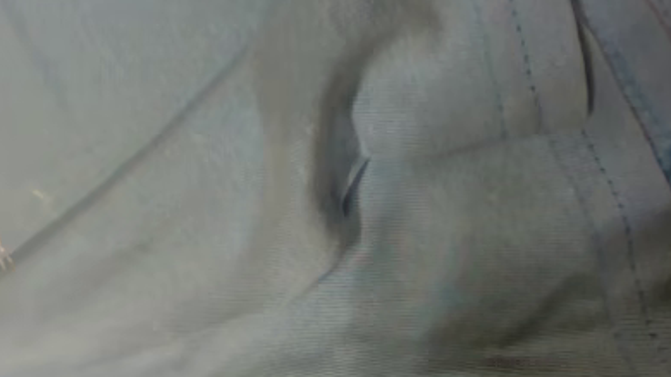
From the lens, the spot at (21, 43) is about 7.2 in away.
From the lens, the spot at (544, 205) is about 5.2 in away.
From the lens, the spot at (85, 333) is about 8.7 in away.
